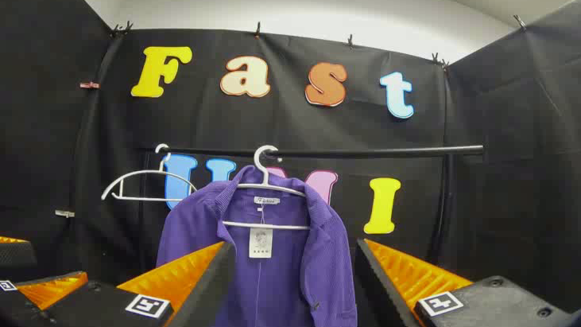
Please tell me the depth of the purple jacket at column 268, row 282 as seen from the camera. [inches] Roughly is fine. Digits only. 21
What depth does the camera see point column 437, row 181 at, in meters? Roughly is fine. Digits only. 1.15
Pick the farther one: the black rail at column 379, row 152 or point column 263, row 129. point column 263, row 129
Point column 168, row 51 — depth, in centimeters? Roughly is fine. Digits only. 105
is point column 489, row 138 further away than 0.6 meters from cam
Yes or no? Yes.
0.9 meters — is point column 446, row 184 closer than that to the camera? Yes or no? No.
